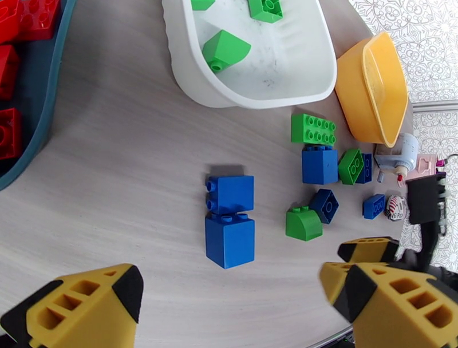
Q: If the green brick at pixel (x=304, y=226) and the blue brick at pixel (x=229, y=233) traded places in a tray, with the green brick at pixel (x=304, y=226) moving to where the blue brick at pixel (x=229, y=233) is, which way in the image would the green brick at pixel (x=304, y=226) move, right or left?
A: left
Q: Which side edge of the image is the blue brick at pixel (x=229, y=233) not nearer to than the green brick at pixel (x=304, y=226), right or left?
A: right
